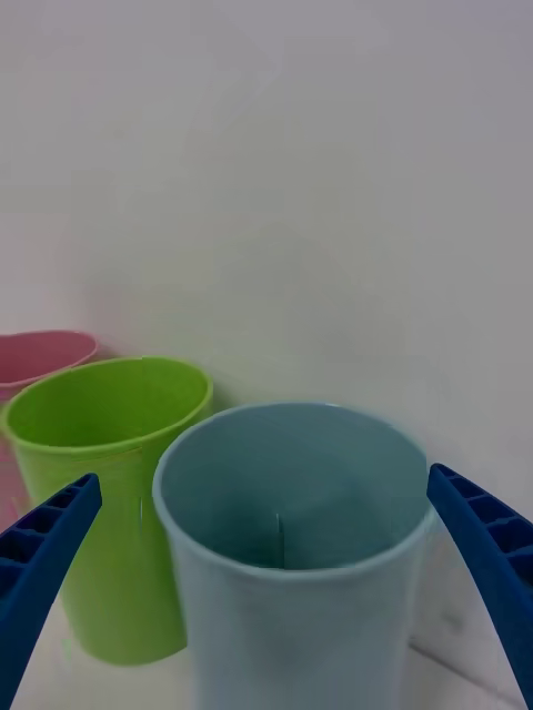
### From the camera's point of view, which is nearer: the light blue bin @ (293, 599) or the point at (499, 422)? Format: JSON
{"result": "light blue bin @ (293, 599)"}

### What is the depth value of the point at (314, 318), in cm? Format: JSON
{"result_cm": 33.3}

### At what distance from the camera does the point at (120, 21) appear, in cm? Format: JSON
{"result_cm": 35.1}

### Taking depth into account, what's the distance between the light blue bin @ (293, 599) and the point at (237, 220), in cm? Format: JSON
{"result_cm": 26.7}

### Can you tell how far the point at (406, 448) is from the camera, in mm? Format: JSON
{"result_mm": 280}

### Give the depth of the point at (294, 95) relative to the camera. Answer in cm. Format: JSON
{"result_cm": 28.8}

